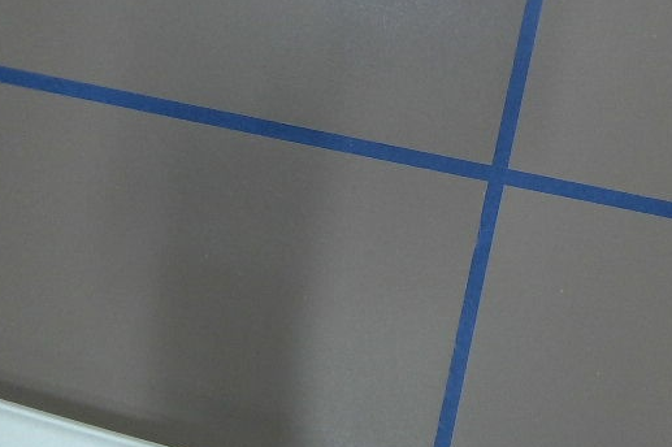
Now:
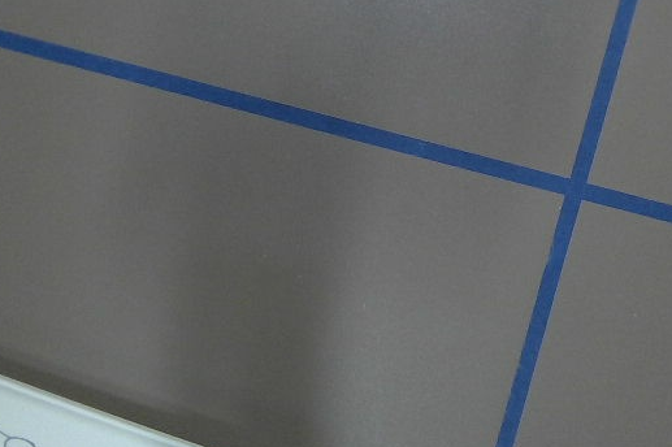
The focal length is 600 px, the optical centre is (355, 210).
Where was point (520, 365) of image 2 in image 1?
[457, 345]
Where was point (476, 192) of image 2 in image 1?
[405, 184]
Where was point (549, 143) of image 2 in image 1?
[470, 133]
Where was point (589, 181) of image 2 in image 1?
[509, 166]
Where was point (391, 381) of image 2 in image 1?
[336, 368]
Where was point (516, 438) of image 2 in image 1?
[458, 415]
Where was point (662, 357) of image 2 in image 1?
[589, 329]
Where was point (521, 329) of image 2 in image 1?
[456, 311]
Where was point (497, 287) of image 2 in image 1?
[430, 272]
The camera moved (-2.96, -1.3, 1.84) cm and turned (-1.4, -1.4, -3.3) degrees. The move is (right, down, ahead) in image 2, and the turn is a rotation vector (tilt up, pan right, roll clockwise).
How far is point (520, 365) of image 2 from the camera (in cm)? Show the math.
In image 1: (457, 345)
Lens distortion: small
Without the rotation = (457, 345) rotated by (1.4, 1.4, 3.3) degrees = (464, 336)
Parallax in x = 464 - 520 = -56 px
Pixels from centre = 464 - 355 = 109 px
Depth = (focal length · move right - pixels from centre · move ahead) / parallax = (600 · (-2.96) - 109 · 1.84) / (-56) = (-1776 - 200.56) / (-56) = -1976.56 / (-56) = 35.3 cm
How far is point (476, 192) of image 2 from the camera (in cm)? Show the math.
In image 1: (405, 184)
Lens distortion: small
Without the rotation = (405, 184) rotated by (1.4, 1.4, 3.3) degrees = (422, 173)
Parallax in x = 422 - 476 = -54 px
Pixels from centre = 422 - 355 = 67 px
Depth = (focal length · move right - pixels from centre · move ahead) / parallax = (600 · (-2.96) - 67 · 1.84) / (-54) = (-1776 - 123.28) / (-54) = -1899.28 / (-54) = 35.2 cm
